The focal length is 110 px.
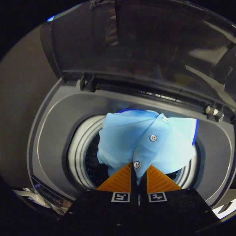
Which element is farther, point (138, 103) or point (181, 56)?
point (138, 103)

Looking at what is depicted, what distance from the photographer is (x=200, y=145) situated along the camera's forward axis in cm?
15.9

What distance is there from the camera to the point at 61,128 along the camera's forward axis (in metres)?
0.174

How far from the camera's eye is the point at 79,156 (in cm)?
18.5

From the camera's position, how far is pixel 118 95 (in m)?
0.162

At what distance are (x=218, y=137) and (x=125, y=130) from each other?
0.164 metres

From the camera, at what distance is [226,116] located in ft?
0.410

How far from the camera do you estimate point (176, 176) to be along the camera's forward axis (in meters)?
0.152

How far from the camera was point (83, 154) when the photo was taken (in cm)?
18.7

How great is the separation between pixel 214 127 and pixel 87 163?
0.242 meters

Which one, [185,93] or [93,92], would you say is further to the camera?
[93,92]

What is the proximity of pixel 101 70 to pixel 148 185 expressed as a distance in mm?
183

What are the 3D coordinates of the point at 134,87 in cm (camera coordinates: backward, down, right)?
(-16.5, -5.7, 2.5)

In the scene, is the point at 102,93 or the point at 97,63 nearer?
the point at 97,63

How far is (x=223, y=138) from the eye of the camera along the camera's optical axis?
0.114m

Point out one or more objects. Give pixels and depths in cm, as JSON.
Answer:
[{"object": "light blue shirt", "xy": [128, 137], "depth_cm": 13.7}, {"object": "dark translucent lid", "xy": [151, 49], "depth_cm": 10.0}, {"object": "drum", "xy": [82, 148], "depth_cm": 19.2}, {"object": "lowest white button", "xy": [136, 164], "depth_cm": 11.9}]

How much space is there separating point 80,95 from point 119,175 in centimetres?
14.8

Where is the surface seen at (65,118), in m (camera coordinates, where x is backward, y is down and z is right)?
(-0.181, -0.001, -0.098)
